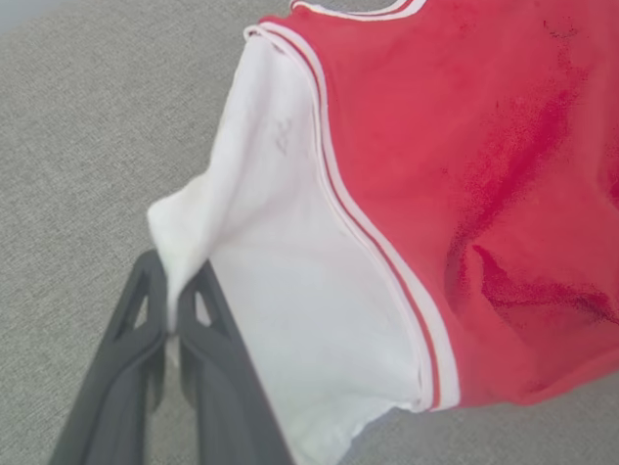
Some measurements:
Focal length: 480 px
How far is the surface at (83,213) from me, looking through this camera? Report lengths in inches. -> roughly 9.2 inches
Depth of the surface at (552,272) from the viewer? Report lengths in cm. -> roughly 23.7 centimetres
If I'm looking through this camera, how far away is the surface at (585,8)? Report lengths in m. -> roughly 0.325 metres
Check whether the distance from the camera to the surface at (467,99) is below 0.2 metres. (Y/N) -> N
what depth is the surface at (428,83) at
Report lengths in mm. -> roughly 276 millimetres
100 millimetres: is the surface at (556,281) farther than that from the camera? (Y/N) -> Y
